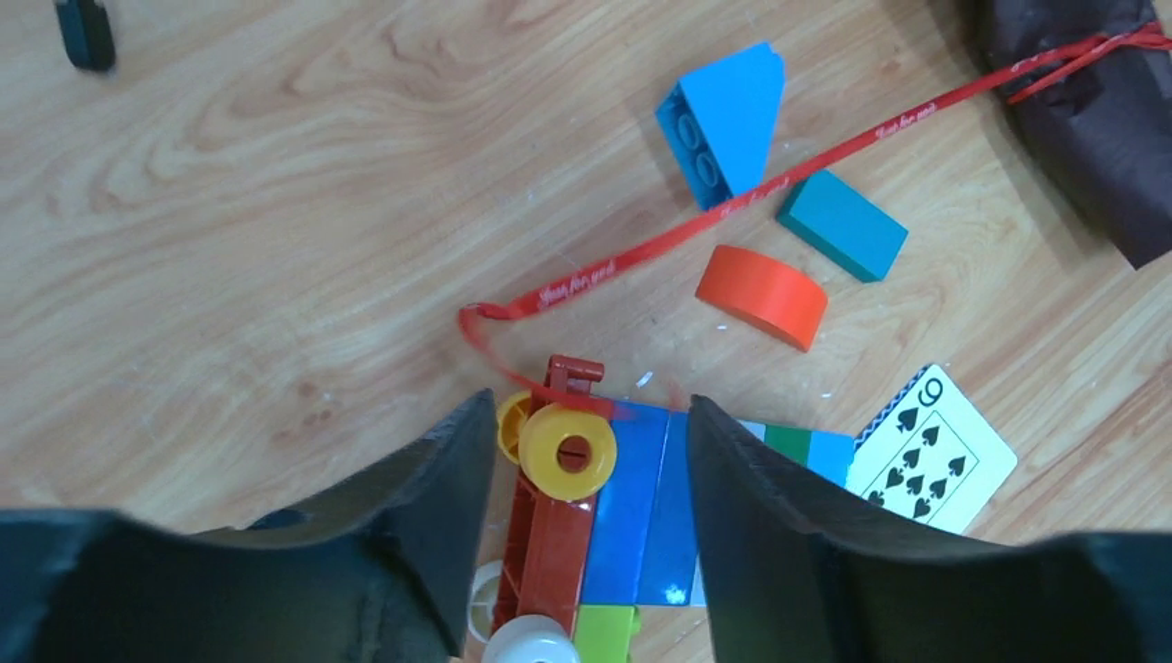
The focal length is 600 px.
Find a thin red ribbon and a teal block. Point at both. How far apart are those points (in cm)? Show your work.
Thin red ribbon: at (1080, 54), depth ≈ 24.4 cm
Teal block: at (832, 217), depth ≈ 24.0 cm
Difference across the image ≈ 12.5 cm
Depth difference = 24.4 - 24.0 = 0.4 cm
Distance = sqrt(difference across the image^2 + depth difference^2) = sqrt(12.5^2 + 0.4^2) = 12.5 cm
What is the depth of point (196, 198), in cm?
20.9
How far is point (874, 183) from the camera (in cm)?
25.8
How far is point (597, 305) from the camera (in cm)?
23.4
